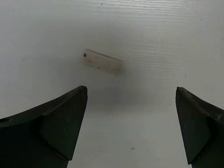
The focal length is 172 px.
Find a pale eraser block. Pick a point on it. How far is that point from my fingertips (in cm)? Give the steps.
Where the fingertips would meet: at (130, 90), depth ≈ 14.9 cm
Pale eraser block: at (103, 61), depth ≈ 22.7 cm
Forward = object depth − fingertip depth = 22.7 − 14.9 = 7.8 cm
Right of the fingertips ≈ -3.9 cm
Down from the fingertips ≈ -3.0 cm
Distance = √(forward² + right² + down²) = √(7.8² + (-3.9)² + (-3.0)²) = 9.2 cm
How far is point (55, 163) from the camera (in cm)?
9.3
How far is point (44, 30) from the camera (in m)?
0.216
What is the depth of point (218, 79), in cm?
27.0
